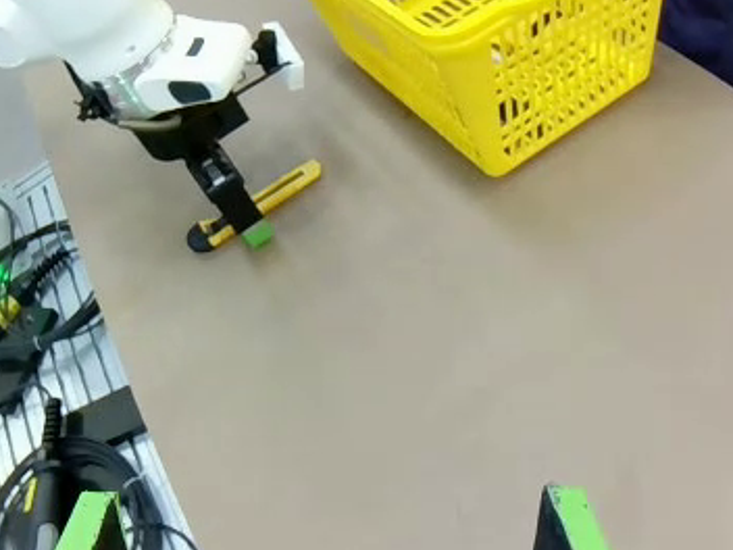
[request] Checking: how far is the spot at (590, 188) from my camera right now? (Unit: centimeters) Say it as you would aloud.
[reply] sixty-one centimetres
[request] Find the distance between the knife at (273, 198) and the camera. (Unit: centimeters) Say it as you would aloud.
[reply] seventy centimetres
[request] Work out how far the spot at (407, 438) is from the camera's viewpoint. (Unit: centimeters) Say it as you would aloud.
[reply] fifty-three centimetres
[request] Estimate how far from the lens the spot at (65, 380) is. (Unit: centimeters) Say it as you would aloud.
[reply] eighty-five centimetres
[request] How far would I have to move to get from the knife at (273, 198) to the spot at (411, 307) in a straight line? (Unit: centimeters) Say it as you would aloud.
[reply] nineteen centimetres
[request] Is it the spot at (709, 367) or the spot at (411, 307) that's closer to the camera?
[reply] the spot at (709, 367)
[request] What's the distance between the spot at (144, 59) and the spot at (407, 438)? (Unit: centimeters) Say it as you would aloud.
[reply] thirty-three centimetres
